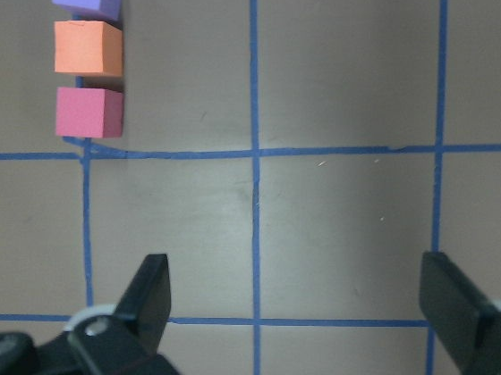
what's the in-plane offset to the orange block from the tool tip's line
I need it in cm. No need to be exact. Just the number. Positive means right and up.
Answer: -23, +10
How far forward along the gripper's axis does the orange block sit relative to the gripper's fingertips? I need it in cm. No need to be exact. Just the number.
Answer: 37
